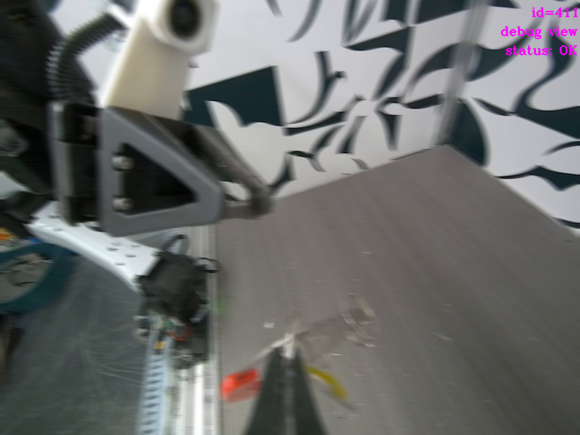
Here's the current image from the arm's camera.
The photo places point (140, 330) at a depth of 19 inches.
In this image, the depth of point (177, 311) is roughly 16 inches.
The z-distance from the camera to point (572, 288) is 16 inches.
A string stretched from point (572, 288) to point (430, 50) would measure 21 inches.
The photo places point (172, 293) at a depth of 15 inches.
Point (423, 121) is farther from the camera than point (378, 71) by 5 inches.
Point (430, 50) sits 24 inches from the camera.
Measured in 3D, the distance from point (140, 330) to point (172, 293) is 7 inches.
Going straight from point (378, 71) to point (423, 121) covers 9 inches.
